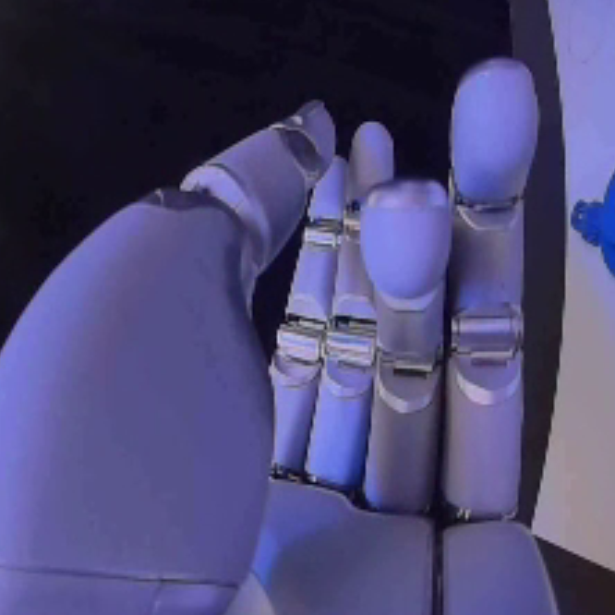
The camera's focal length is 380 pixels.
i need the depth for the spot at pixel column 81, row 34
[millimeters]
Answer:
746 mm
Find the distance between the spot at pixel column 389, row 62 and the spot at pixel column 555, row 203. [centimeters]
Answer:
50.5 cm
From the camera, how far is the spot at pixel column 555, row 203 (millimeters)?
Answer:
264 mm
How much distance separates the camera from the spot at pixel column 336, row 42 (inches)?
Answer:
26.6 in
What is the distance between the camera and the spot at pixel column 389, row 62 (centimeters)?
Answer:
66.2 cm
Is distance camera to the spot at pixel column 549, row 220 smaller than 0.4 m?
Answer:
yep
